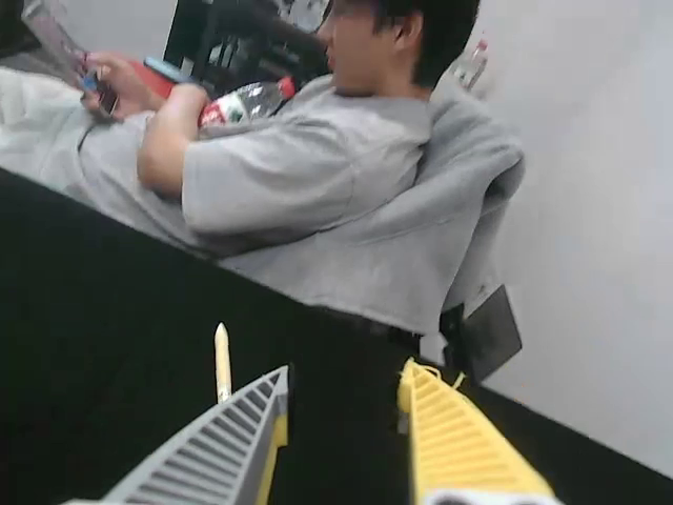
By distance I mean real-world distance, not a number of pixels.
The Euclidean distance from the spot at pixel column 86, row 358 to the spot at pixel column 614, row 173 measures 1078 mm.
The Euclidean distance from the spot at pixel column 652, row 47 to the spot at pixel column 294, row 122 measures 953 mm.
The Euclidean distance from the spot at pixel column 69, row 347 to the spot at pixel column 394, row 285 measures 361 mm.
The distance from the camera to the spot at pixel column 86, row 358 is 332 mm.
